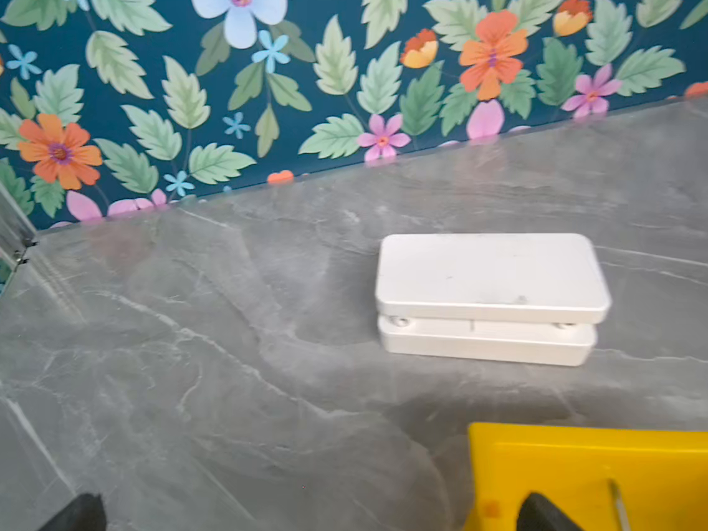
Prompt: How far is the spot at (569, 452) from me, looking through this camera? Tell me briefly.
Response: Along the camera's viewing axis, the spot at (569, 452) is 0.192 m out.

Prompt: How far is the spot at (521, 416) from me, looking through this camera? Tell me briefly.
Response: Along the camera's viewing axis, the spot at (521, 416) is 0.283 m out.

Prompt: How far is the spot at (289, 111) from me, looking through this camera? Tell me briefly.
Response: Along the camera's viewing axis, the spot at (289, 111) is 0.480 m out.

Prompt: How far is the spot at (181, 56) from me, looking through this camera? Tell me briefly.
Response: Along the camera's viewing axis, the spot at (181, 56) is 0.427 m out.

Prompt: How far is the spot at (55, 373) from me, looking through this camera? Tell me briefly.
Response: Along the camera's viewing axis, the spot at (55, 373) is 0.337 m out.

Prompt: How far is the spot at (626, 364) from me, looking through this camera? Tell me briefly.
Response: Along the camera's viewing axis, the spot at (626, 364) is 0.302 m out.

